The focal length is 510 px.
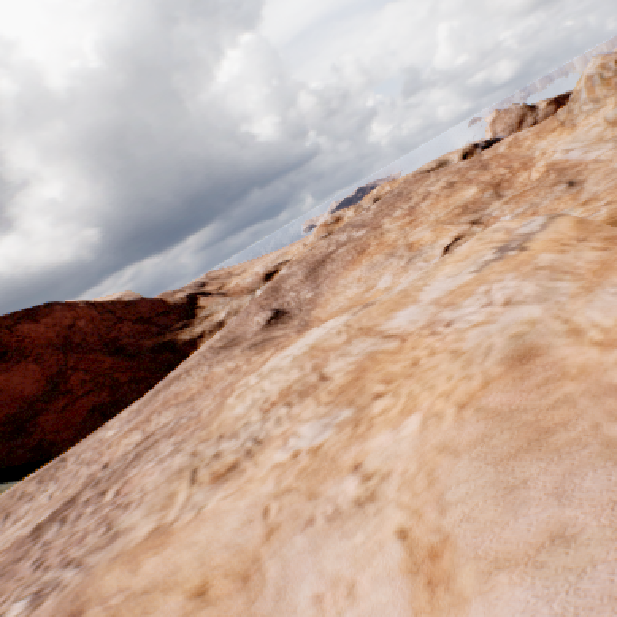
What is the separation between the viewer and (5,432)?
80.4 ft

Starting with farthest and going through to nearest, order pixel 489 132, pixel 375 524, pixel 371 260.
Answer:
1. pixel 489 132
2. pixel 371 260
3. pixel 375 524

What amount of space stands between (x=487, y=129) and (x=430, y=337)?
60.8m

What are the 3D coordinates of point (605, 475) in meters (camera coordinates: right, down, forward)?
(1.91, 1.06, 3.13)

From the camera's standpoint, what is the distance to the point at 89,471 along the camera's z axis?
9.92 metres

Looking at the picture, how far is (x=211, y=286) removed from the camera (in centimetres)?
4430

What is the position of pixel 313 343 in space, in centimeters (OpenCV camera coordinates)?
(14, 54, 861)

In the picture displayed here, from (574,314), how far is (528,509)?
2428 millimetres

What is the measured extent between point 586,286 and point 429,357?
1.93 m

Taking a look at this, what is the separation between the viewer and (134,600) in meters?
4.75

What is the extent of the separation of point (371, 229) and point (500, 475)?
17.7m

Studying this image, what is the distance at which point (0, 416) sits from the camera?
81.3 ft

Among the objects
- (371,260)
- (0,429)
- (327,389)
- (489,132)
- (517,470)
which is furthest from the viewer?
(489,132)

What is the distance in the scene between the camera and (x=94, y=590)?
5.13 metres

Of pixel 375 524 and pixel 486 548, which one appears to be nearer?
pixel 486 548

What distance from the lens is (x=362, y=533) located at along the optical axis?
3.87m

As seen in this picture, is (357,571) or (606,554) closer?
(606,554)

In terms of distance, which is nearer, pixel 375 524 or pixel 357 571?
pixel 357 571

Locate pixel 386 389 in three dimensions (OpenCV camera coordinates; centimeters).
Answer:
(92, 89, 580)

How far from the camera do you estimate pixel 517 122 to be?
55.4 metres

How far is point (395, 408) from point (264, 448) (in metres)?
1.81

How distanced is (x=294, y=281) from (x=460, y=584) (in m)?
15.9

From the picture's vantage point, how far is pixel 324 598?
3582 mm
